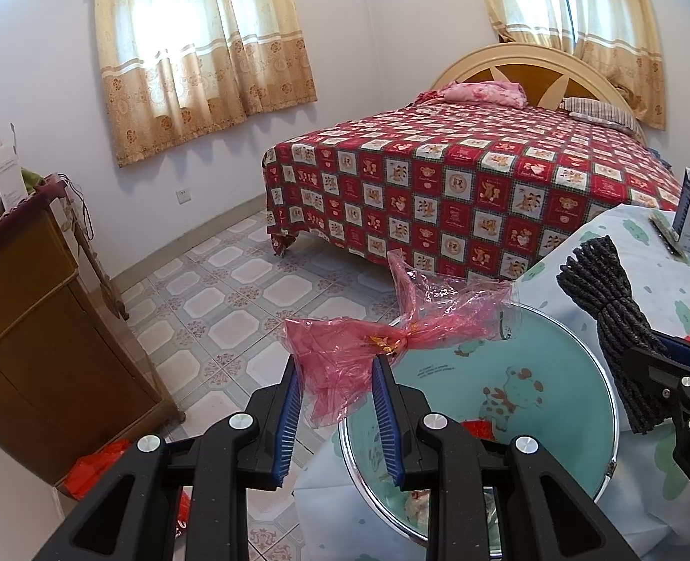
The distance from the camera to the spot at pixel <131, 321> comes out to 4.3 ft.
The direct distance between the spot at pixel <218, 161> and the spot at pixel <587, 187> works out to 6.5 ft.
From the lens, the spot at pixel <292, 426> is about 0.3 ft away.
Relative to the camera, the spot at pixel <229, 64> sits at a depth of 4.9 ft.
